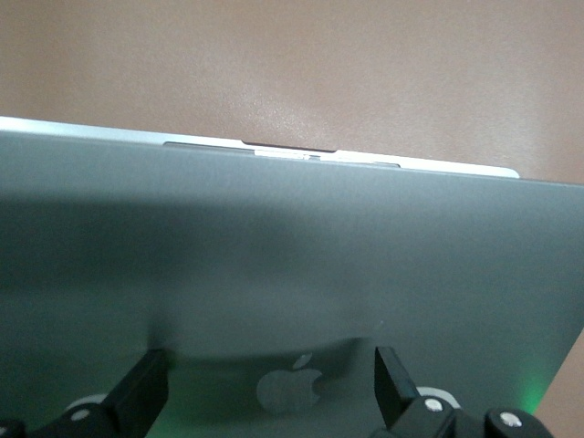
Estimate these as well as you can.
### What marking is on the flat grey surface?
An apple with a bite missing

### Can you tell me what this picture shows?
A closed grey laptop with an apple logo lies on a plain brown surface, with black gripper parts at the bottom edge of the view.

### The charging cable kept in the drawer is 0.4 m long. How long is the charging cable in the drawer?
0.4 m

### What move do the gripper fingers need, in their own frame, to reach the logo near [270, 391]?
Left 0.0 inches, down 0.5 inches, back 0.4 inches

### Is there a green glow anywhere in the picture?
Yes, there is a green glow near the lower right.

